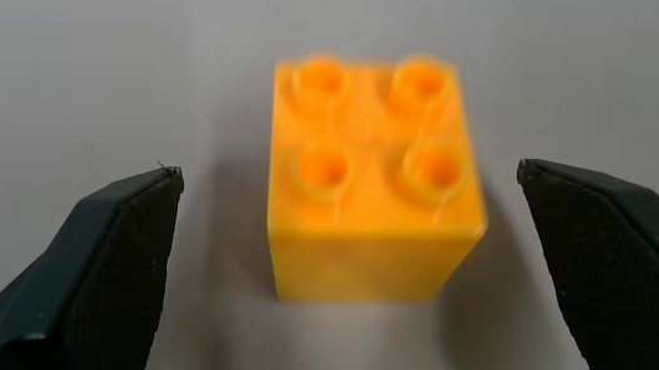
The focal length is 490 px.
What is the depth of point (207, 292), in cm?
9.8
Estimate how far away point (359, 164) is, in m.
0.079
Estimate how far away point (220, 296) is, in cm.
9.8
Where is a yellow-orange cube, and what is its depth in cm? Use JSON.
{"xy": [377, 215], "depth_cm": 7.4}
